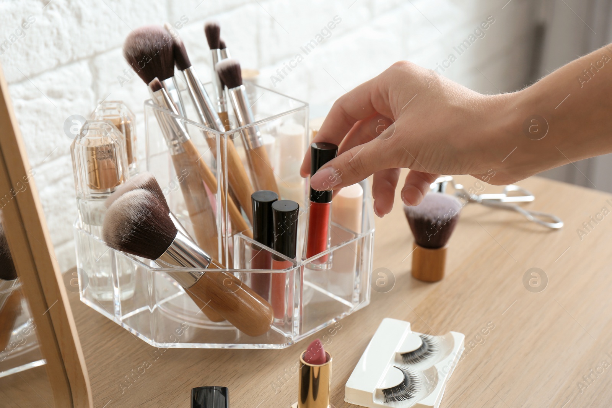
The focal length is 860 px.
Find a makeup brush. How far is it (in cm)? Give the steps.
Pixel: (214, 122)
Edge pixels: (174, 38), (249, 236)
Apparent size = sqrt((249 - 174)**2 + (236 - 38)**2) = 212 px
Physical size ~ 16.0 cm
Depth = focal length * physical size / apparent size = 860 * 16.0 / 212 = 64.9 cm
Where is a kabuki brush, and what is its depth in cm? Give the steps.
Pixel: (180, 251)
Edge pixels: (113, 204), (268, 328)
Apparent size = sqrt((268 - 113)**2 + (328 - 204)**2) = 198 px
Physical size ~ 13.7 cm
Depth = focal length * physical size / apparent size = 860 * 13.7 / 198 = 59.5 cm
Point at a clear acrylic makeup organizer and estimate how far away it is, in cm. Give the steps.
Pixel: (170, 303)
Edge pixels: (84, 303), (368, 187)
Apparent size = sqrt((368 - 84)**2 + (303 - 187)**2) = 307 px
Physical size ~ 23.7 cm
Depth = focal length * physical size / apparent size = 860 * 23.7 / 307 = 66.4 cm
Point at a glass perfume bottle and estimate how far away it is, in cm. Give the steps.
Pixel: (92, 209)
Edge pixels: (96, 122), (102, 299)
Apparent size = sqrt((102 - 96)**2 + (299 - 122)**2) = 177 px
Physical size ~ 13.2 cm
Depth = focal length * physical size / apparent size = 860 * 13.2 / 177 = 64.1 cm
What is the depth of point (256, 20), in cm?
87.1
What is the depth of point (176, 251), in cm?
58.7
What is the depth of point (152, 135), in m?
0.695
